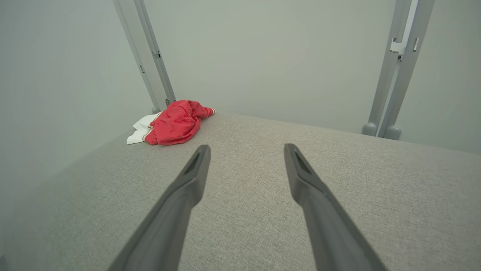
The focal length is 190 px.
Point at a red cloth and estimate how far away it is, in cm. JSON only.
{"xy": [176, 124], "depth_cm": 39.9}
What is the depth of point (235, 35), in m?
0.71
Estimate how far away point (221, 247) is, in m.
0.21
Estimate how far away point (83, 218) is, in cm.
28.0
